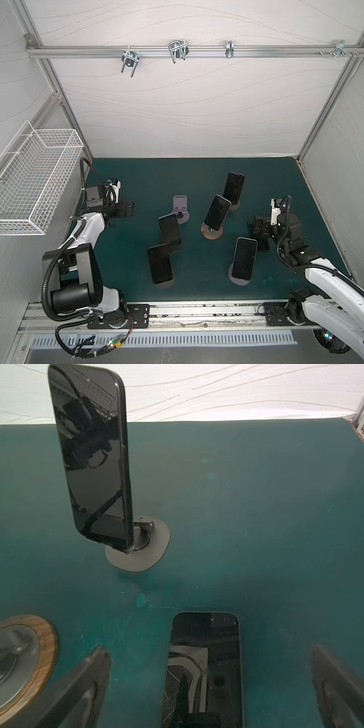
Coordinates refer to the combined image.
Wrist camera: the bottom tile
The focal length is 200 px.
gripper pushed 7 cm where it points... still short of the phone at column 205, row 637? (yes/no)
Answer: Yes.
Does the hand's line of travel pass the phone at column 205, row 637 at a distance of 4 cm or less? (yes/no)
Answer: No.
